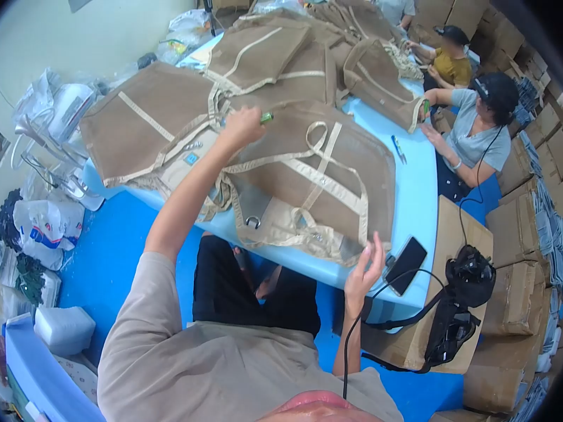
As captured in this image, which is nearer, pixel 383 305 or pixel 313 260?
pixel 313 260

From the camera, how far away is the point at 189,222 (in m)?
0.358

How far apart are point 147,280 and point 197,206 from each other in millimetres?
161

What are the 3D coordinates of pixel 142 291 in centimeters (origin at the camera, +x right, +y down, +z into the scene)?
(-19.1, 11.3, 24.0)

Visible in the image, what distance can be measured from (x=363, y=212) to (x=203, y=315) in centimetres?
53.5

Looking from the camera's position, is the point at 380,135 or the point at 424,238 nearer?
the point at 424,238

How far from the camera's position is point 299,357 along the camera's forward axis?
0.500m

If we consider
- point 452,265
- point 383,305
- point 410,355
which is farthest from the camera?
point 383,305

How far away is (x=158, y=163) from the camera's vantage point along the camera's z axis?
1.629 ft

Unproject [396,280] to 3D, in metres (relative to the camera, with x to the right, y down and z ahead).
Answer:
(0.299, 0.177, 0.478)

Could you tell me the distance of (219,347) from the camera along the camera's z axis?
32.7 cm

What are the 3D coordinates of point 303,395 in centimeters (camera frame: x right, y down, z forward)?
(1.4, 9.9, 8.4)

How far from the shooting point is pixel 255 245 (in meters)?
0.456

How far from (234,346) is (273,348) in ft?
0.509

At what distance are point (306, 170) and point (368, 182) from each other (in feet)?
0.660

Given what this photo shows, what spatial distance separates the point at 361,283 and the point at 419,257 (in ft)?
0.789

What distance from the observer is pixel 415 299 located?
1.545ft

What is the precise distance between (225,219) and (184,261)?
32.24 inches

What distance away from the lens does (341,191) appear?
50.2 centimetres

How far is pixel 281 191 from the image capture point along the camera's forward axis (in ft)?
1.796

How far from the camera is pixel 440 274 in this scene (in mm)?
544

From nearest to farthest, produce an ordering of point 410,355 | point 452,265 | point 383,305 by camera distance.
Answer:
point 410,355 < point 452,265 < point 383,305

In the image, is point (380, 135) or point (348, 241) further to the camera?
point (380, 135)
